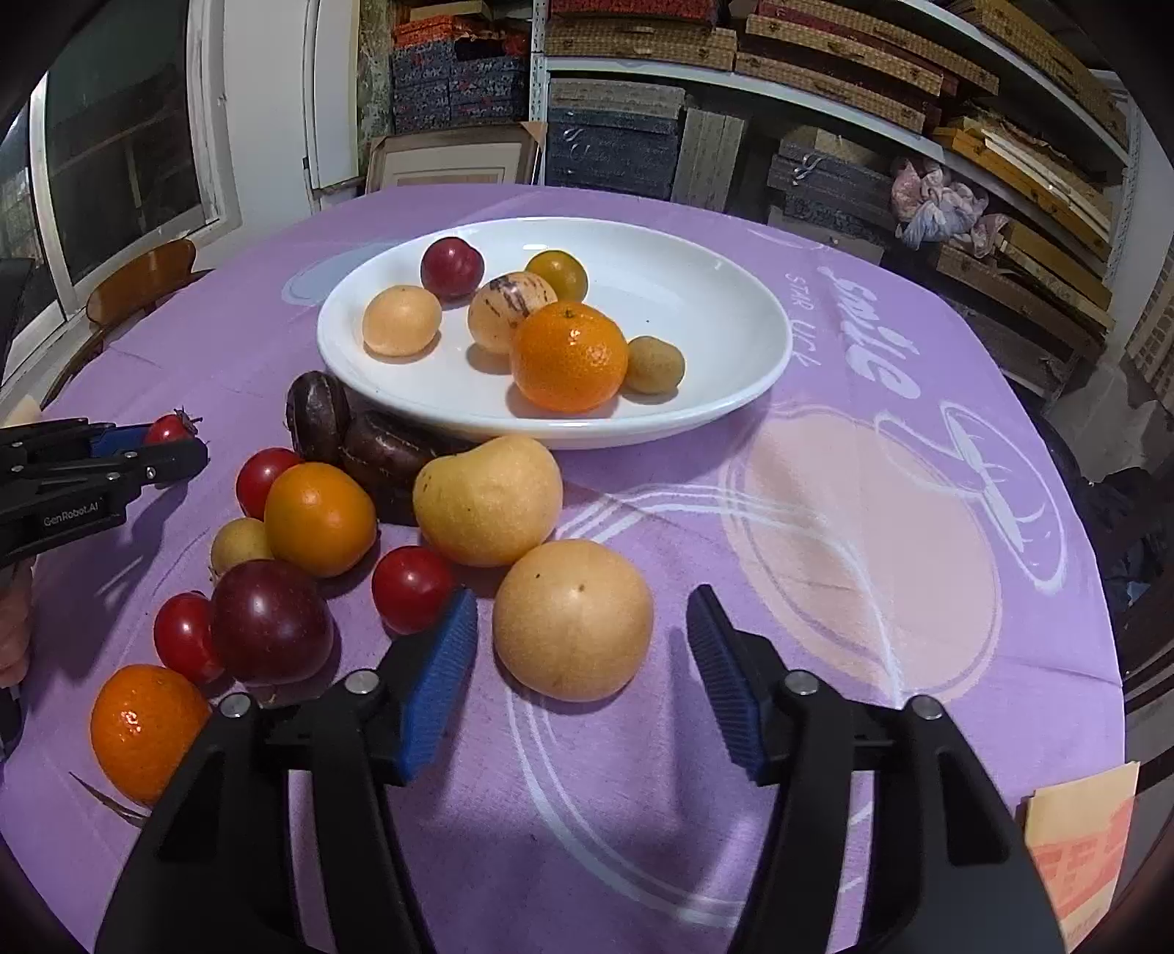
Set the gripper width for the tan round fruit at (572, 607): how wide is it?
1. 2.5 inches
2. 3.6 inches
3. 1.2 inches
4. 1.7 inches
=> 4.
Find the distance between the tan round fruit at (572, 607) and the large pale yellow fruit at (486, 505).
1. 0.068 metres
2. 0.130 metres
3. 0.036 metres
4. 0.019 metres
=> 3.
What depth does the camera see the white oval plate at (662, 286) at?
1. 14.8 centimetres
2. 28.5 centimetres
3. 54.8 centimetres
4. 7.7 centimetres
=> 2.
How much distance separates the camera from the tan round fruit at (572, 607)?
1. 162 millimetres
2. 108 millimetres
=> 2.
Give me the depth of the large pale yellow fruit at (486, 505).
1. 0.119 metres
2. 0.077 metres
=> 1.
